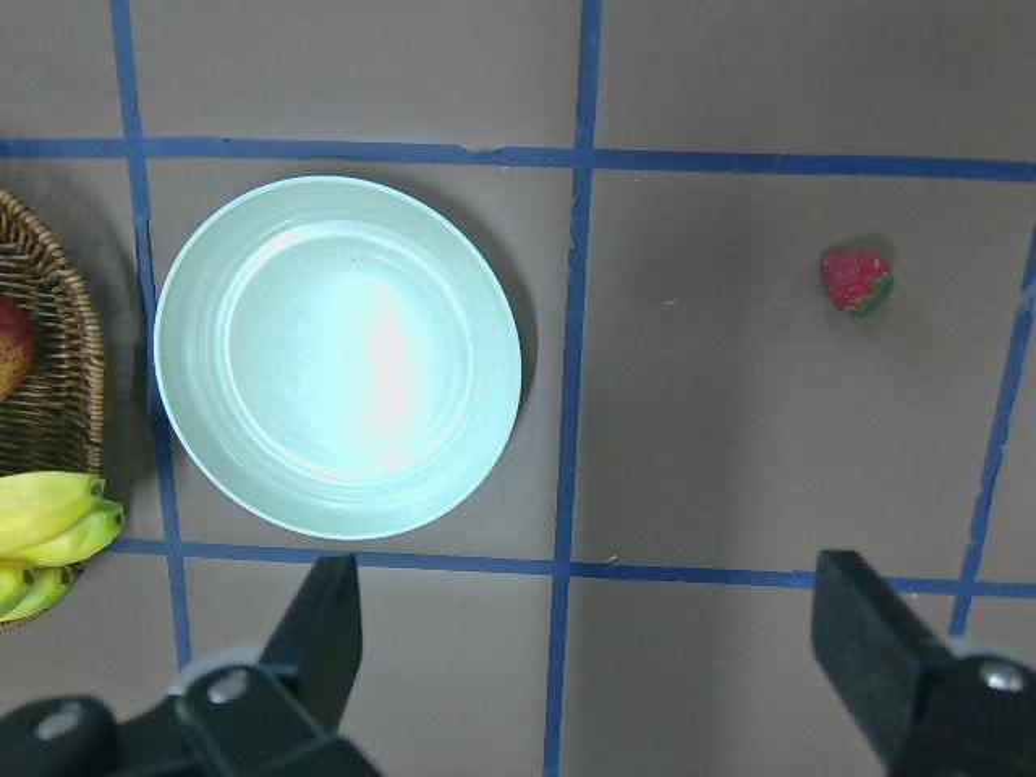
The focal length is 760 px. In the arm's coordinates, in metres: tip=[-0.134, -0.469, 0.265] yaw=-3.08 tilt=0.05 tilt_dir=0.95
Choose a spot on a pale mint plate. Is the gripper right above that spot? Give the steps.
Pale mint plate: at (340, 356)
Going straight down, the gripper lands at: (578, 340)
Offset right in the picture ≈ -0.130 m
Offset up in the picture ≈ -0.007 m
Picture right, in the arm's axes = (cos(yaw), sin(yaw)) = (cos(-3.08), sin(-3.08)) = (-0.998, -0.062)
Picture up, in the arm's axes = (-sin(yaw), cos(yaw)) = (0.062, -0.998)
Move = offset right × picture right + offset up × picture up = -0.130 × (-0.998, -0.062) + (-0.007) × (0.062, -0.998) = (0.129, 0.015) m
Goal = tip + move = (-0.134, -0.469) + (0.129, 0.015) = (-0.005, -0.454) m
Length of the move = √(0.129² + 0.015²) = 0.130 m
Lined up (within 0.02 m)? 0.130 ≥ 0.02, so no
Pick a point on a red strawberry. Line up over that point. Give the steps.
Red strawberry: at (858, 275)
Going straight down, the gripper lands at: (578, 340)
Offset right in the picture ≈ 0.139 m
Offset up in the picture ≈ 0.037 m
Picture right, in the arm's axes = (cos(yaw), sin(yaw)) = (cos(-3.08), sin(-3.08)) = (-0.998, -0.062)
Picture up, in the arm's axes = (-sin(yaw), cos(yaw)) = (0.062, -0.998)
Move = offset right × picture right + offset up × picture up = 0.139 × (-0.998, -0.062) + 0.037 × (0.062, -0.998) = (-0.136, -0.046) m
Goal = tip + move = (-0.134, -0.469) + (-0.136, -0.046) = (-0.270, -0.515) m
Length of the move = √((-0.136)² + (-0.046)²) = 0.144 m
Lined up before the move (within 0.02 m)? 0.144 ≥ 0.02, so no
